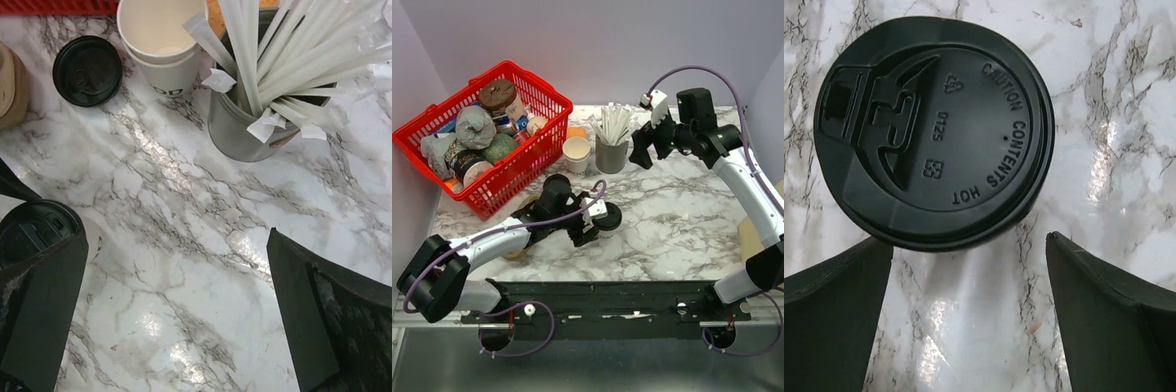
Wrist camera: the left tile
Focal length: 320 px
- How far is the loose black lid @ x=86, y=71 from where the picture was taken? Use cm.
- About 42.2 cm.
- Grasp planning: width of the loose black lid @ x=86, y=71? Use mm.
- About 91 mm.
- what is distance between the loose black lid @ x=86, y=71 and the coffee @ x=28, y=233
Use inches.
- About 9.3 in.
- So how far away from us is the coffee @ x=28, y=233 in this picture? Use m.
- About 0.301 m.
